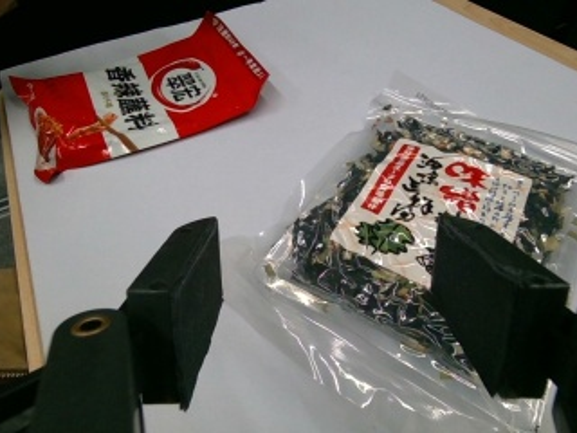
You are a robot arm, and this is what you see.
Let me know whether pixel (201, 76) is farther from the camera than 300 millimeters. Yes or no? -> Yes.
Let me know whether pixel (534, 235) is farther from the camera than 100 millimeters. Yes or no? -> Yes.
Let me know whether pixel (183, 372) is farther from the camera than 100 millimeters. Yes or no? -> No.
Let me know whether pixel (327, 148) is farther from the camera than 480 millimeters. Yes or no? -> No.
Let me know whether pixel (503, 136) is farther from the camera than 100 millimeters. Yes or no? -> Yes.
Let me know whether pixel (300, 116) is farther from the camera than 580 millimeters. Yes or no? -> No.
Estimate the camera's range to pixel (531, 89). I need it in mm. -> Roughly 364 millimeters.
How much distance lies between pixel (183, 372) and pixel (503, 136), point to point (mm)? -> Roughly 309 millimeters.
